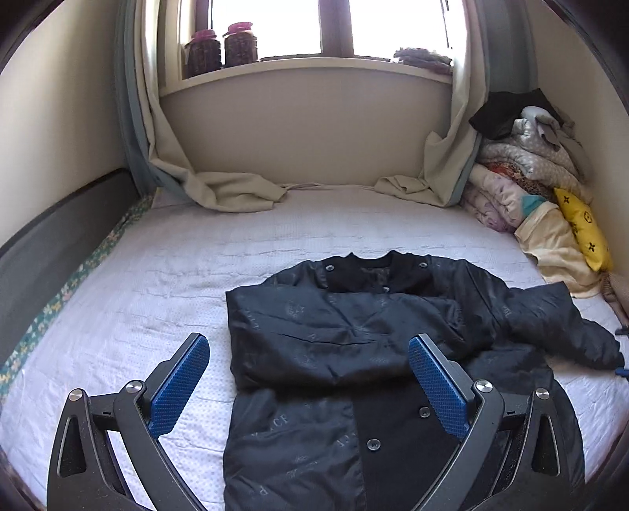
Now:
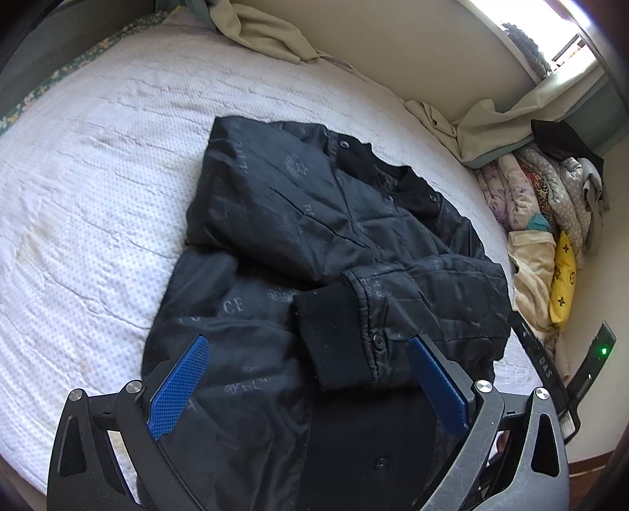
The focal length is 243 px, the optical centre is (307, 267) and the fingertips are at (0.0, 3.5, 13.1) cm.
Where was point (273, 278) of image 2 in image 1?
[305, 394]
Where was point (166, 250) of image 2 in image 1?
[224, 397]
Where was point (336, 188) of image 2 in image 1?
[331, 311]
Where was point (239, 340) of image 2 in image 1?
[289, 441]
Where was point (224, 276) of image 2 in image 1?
[268, 403]
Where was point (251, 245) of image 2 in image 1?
[279, 377]
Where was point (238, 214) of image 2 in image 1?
[263, 360]
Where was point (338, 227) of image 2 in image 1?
[342, 338]
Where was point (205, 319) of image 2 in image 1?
[262, 433]
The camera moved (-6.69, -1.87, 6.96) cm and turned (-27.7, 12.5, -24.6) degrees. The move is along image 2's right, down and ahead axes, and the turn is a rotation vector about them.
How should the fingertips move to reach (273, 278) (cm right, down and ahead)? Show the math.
In image 1: (305, 394)
Lens distortion: too large to triangulate
Depth ≈ 21.9 cm
Right of the camera = (x - centre x) × depth / focal length = (273 - 307) × 21.9 / 243 = -3.1 cm
Down from the camera = (y - centre y) × depth / focal length = (278 - 267) × 21.9 / 243 = 1.0 cm
Offset = (right, down, depth) - fingertips = (-3.1, 1.0, 21.9) - (0.0, 3.5, 13.1) = (-3.1, -2.5, 8.8) cm
Would the fingertips close on that exact spot? no
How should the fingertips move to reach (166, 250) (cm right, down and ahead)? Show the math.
In image 1: (224, 397)
Lens distortion: too large to triangulate
Depth ≈ 21.0 cm
Right of the camera ≈ -13.9 cm
Down from the camera ≈ -1.7 cm
Offset = (right, down, depth) - fingertips = (-13.9, -1.7, 21.0) - (0.0, 3.5, 13.1) = (-13.9, -5.2, 7.9) cm
Would the fingertips close on that exact spot? no
